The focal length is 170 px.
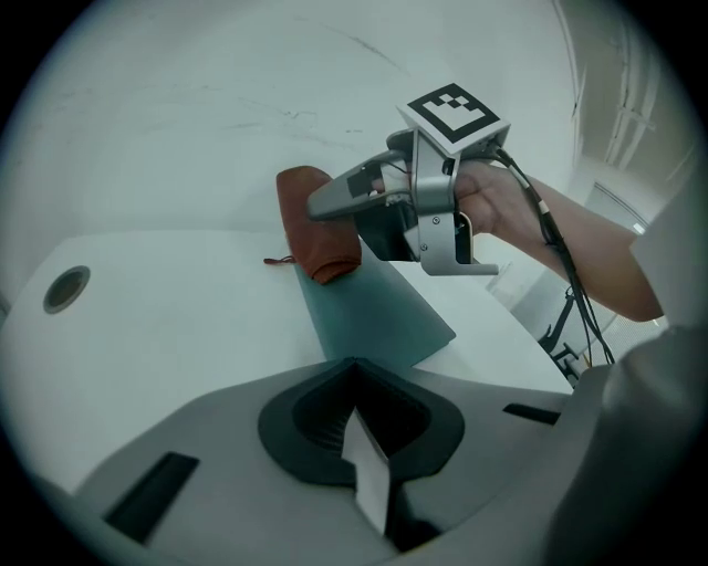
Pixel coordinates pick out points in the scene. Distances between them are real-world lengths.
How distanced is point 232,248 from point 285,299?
10.8cm

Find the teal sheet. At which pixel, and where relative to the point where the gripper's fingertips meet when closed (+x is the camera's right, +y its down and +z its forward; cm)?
[371,314], offset (0.9, -2.0, 5.8)

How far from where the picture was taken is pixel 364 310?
169 mm

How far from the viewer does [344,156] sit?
0.715 feet

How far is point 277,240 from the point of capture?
22.7 centimetres

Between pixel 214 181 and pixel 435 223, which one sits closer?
pixel 435 223

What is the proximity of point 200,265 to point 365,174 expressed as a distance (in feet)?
0.616

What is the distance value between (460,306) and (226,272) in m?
0.369

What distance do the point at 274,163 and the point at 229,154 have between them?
61 millimetres

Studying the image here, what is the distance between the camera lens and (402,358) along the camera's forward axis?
0.143 meters

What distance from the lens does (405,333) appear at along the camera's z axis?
16.2 cm

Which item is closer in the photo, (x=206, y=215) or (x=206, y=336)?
(x=206, y=336)

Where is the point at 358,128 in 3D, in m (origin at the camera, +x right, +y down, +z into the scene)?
(0.006, -0.228, 0.197)

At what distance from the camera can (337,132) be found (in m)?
0.190

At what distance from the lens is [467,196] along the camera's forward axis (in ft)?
0.356

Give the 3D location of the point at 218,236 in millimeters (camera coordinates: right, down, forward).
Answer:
(-187, -63, 188)

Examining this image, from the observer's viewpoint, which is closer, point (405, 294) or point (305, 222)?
point (305, 222)

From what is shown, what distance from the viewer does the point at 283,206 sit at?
174 mm
